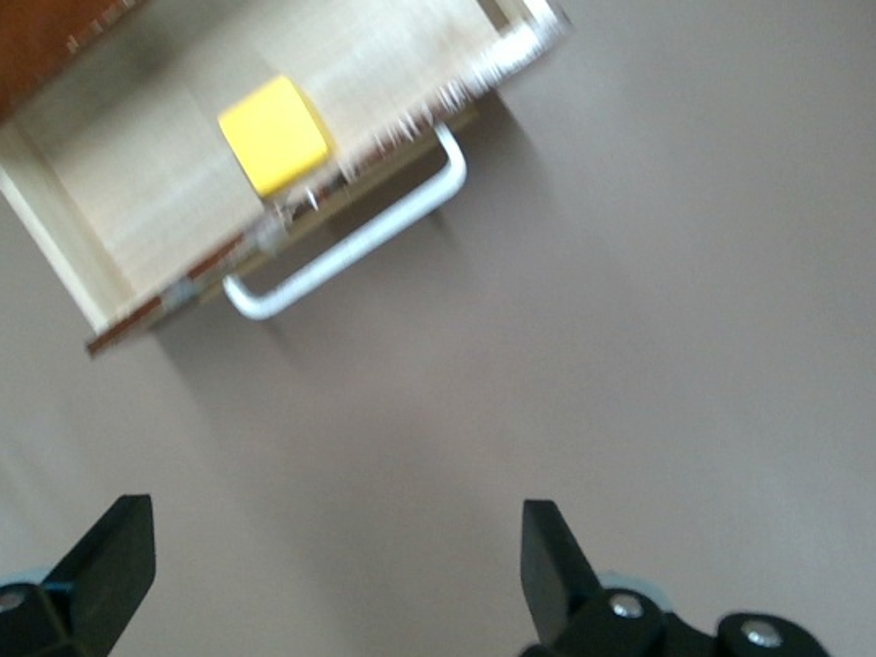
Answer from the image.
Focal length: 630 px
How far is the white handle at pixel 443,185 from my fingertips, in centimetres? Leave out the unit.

23.5

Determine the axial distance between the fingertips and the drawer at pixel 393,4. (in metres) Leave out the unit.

0.258

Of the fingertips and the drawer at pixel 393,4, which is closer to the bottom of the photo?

the fingertips

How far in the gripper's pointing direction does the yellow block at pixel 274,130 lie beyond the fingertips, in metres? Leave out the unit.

0.218

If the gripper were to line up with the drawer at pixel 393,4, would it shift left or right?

right

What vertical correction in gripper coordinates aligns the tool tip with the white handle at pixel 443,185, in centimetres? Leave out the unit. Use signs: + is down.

-9.4

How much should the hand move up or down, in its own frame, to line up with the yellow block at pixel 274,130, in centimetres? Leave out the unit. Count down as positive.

-12.6

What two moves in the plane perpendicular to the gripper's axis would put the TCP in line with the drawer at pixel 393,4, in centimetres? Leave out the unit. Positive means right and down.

1.8, -21.0

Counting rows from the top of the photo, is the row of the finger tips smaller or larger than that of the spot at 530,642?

smaller

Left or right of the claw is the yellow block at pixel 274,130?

left

